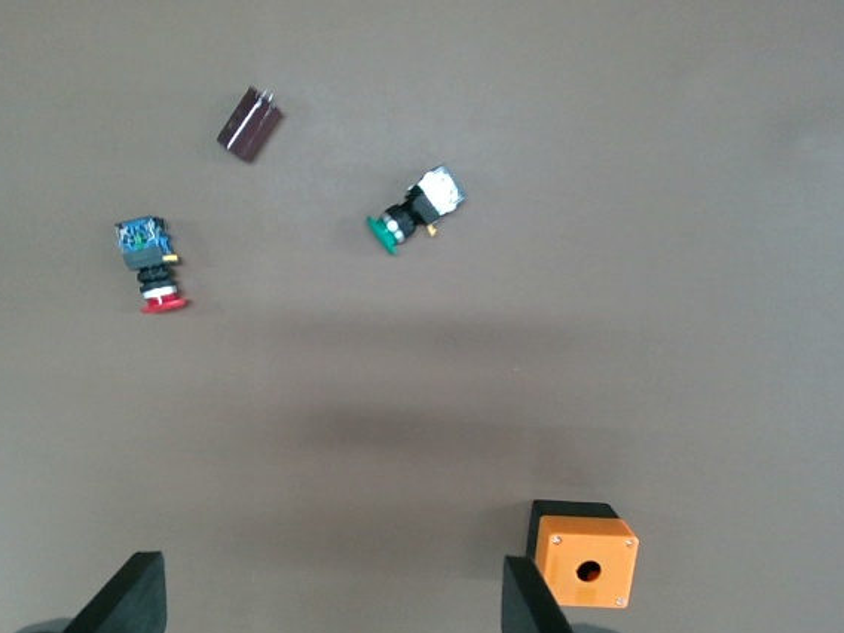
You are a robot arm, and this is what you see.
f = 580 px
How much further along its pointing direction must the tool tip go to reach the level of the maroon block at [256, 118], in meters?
0.320 meters
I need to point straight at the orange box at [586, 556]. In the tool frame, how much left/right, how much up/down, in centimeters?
19.7 centimeters to the right and 15.1 centimeters down
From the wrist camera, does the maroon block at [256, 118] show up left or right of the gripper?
left
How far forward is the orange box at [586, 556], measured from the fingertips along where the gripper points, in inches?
12.5 inches
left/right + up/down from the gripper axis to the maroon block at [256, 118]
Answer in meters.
0.082 meters to the left and 0.216 meters up
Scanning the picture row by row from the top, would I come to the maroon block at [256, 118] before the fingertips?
yes
